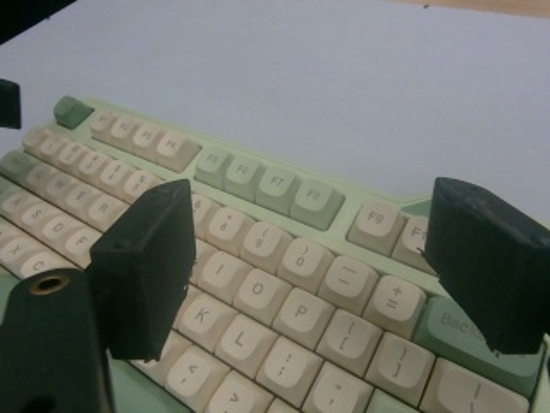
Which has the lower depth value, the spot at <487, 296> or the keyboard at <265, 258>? spot at <487, 296>
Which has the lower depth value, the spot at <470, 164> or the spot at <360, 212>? spot at <360, 212>
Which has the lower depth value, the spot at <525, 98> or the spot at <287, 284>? spot at <287, 284>
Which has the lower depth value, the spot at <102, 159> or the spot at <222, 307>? spot at <222, 307>
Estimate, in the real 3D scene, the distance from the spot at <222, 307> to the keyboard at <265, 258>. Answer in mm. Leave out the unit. 25
